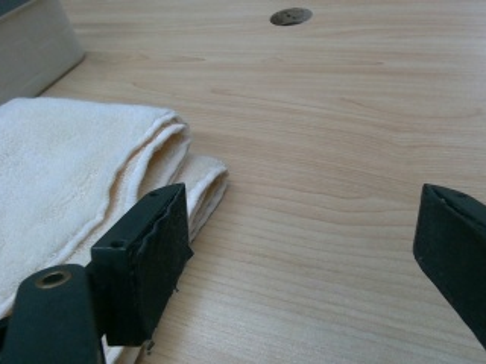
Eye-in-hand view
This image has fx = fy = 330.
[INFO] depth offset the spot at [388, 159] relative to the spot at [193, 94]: -3.9 in.
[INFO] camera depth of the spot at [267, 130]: 9.6 in.
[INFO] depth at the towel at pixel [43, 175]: 7.5 in.
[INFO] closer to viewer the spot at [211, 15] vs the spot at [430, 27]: The spot at [430, 27].
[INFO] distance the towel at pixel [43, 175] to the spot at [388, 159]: 7.9 in.
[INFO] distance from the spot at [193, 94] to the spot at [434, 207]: 9.9 in.
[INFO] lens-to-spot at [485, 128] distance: 7.9 in.
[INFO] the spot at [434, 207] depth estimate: 3.2 in.
